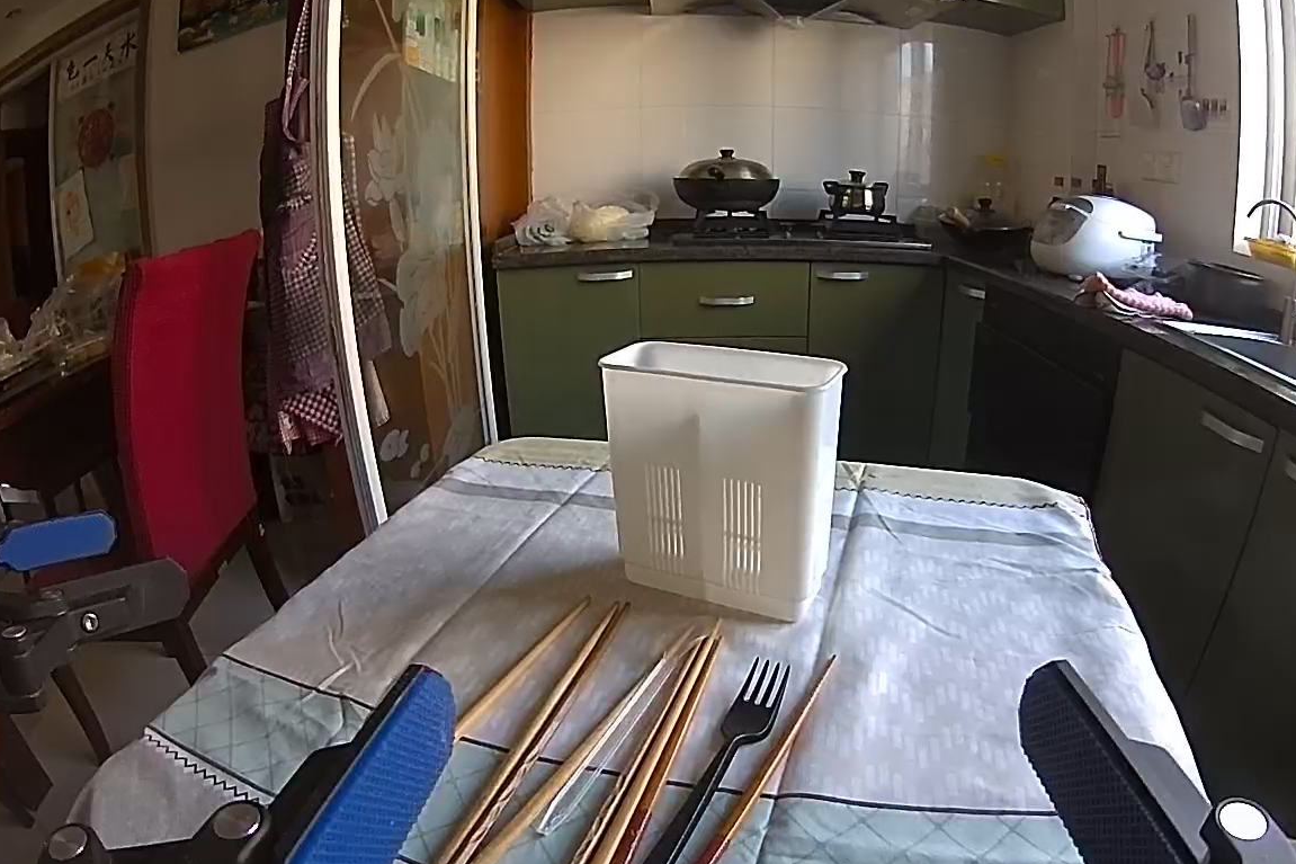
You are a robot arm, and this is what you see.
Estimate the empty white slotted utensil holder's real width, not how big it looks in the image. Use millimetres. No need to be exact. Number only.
142
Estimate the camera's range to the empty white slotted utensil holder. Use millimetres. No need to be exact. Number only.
411
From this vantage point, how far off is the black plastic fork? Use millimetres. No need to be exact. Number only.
325
